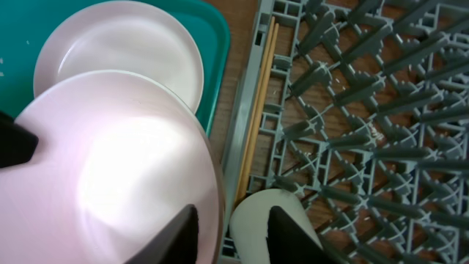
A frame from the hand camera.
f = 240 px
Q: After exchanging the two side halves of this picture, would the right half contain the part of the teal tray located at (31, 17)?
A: Yes
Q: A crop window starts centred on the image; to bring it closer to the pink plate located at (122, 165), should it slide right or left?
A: Left
